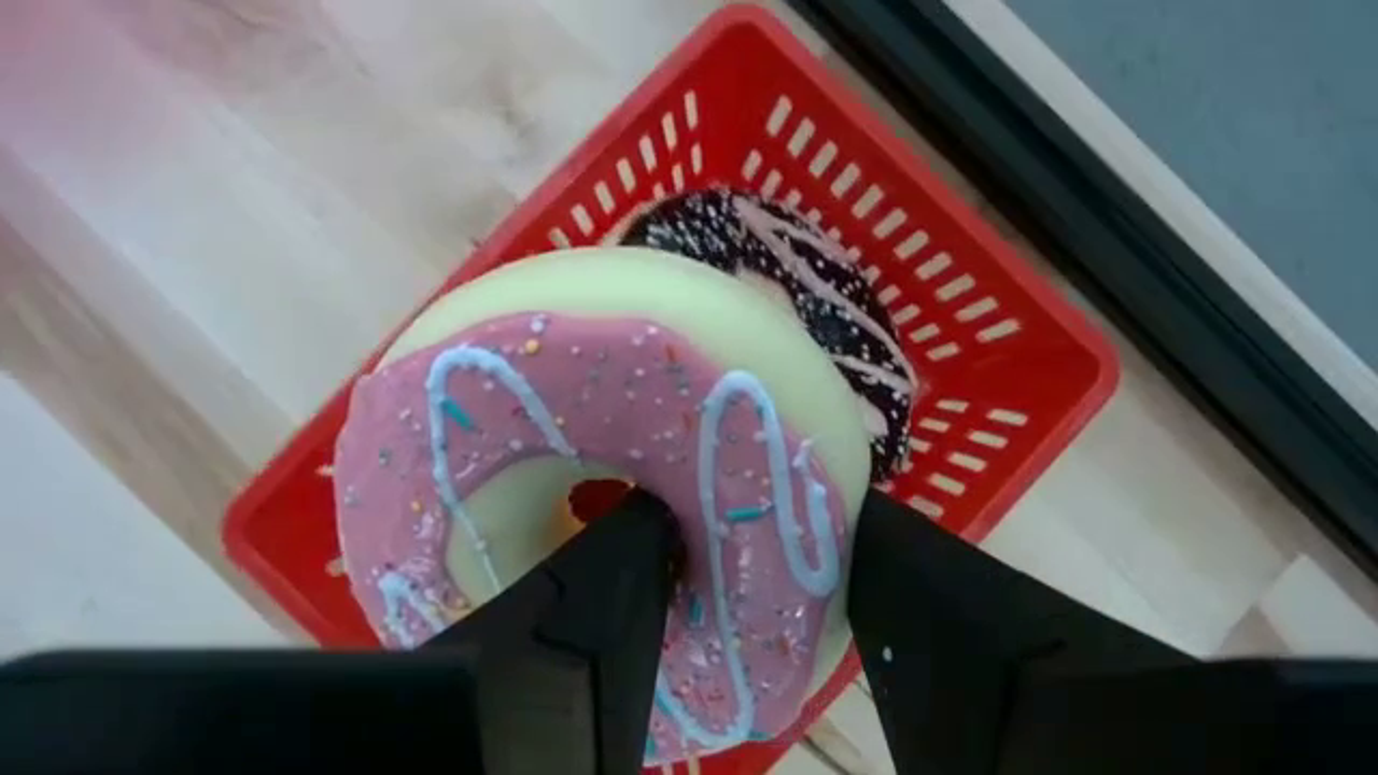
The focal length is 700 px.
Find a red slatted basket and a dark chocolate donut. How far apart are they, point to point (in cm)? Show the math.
Red slatted basket: pixel (1013, 369), depth ≈ 15.8 cm
Dark chocolate donut: pixel (808, 272), depth ≈ 16.1 cm
Gap across the image ≈ 5.1 cm
Depth gap = 16.1 − 15.8 = 0.3 cm
Total distance = √(gap across the image² + depth gap²) = √(5.1² + 0.3²) = 5.1 cm
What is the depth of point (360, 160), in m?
0.196
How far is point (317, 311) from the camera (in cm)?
19.5
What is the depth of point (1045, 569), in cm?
19.9
